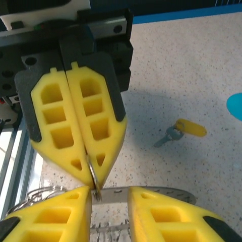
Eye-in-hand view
**Question:** Find the depth of the keys at <181, 130>. Answer in inches.
**Answer:** approx. 12.6 inches

**Question:** Relative to where the hand is now, is the keys at <181, 130> left or right?
**Answer:** right

